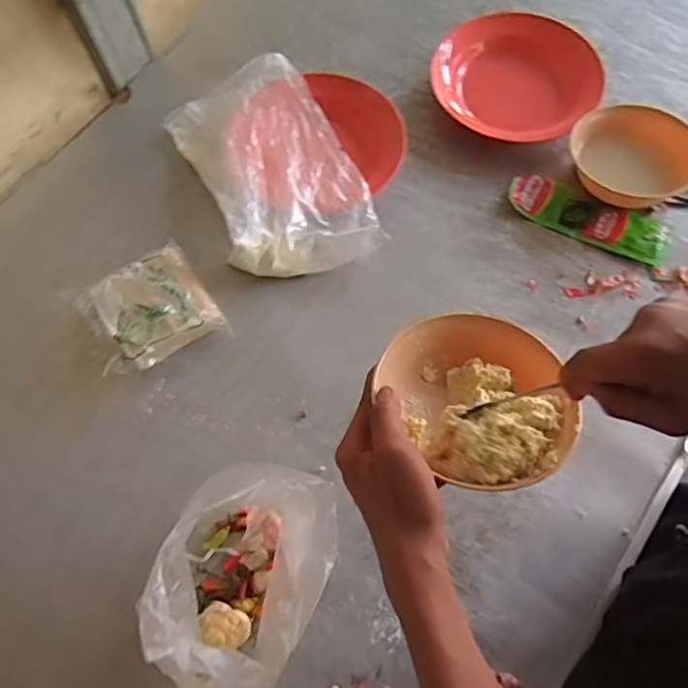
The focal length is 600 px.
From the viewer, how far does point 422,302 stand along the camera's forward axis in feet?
2.17

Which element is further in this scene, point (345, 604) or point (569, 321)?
point (569, 321)

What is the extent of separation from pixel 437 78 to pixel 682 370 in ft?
1.69

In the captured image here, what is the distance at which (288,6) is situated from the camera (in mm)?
844

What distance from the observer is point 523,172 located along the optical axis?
0.75 meters

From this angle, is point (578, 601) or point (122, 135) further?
point (122, 135)

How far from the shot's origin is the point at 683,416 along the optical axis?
1.146ft

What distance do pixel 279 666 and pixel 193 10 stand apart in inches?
34.08

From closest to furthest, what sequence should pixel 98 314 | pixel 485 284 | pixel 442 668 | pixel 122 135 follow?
pixel 442 668 → pixel 98 314 → pixel 485 284 → pixel 122 135

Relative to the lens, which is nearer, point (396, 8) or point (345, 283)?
point (345, 283)

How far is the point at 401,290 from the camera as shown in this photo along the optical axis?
66.6cm

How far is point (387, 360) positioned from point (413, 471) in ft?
0.37

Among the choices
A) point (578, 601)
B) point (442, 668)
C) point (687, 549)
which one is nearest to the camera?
point (442, 668)

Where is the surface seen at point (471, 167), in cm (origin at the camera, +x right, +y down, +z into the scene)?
(16.0, -22.2, 75.5)

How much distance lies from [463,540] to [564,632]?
111 mm

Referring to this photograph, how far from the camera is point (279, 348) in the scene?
63.6 centimetres

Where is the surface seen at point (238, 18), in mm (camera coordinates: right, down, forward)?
(-145, -448, 829)

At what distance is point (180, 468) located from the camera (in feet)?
1.90

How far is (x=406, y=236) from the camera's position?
69.6 centimetres

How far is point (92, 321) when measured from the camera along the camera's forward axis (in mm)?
616

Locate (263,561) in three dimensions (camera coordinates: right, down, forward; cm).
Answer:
(-7.2, 19.3, 53.3)

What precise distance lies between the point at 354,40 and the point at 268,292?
0.40m

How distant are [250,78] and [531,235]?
1.277 feet
